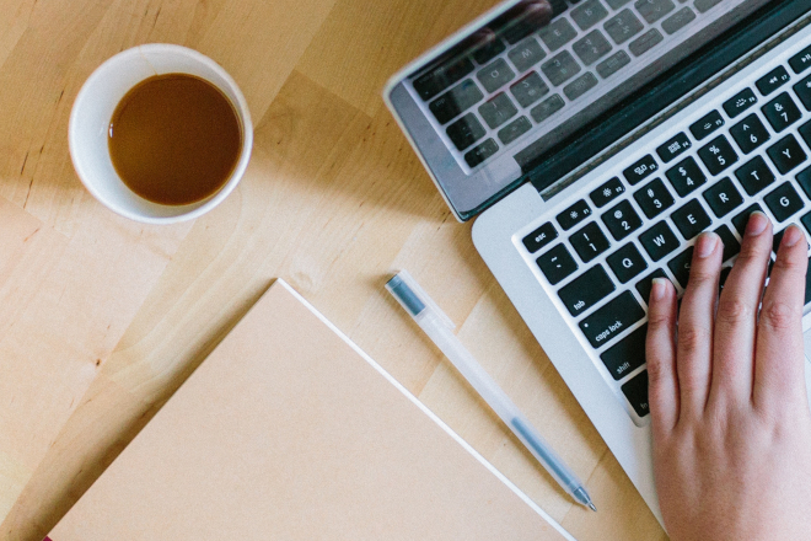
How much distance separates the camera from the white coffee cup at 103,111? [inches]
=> around 16.0 inches
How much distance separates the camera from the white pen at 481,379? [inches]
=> around 17.7 inches
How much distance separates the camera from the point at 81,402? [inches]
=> around 17.9 inches
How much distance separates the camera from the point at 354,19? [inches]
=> around 17.5 inches
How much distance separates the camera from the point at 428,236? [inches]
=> around 17.7 inches
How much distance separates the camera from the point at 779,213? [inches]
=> around 16.7 inches
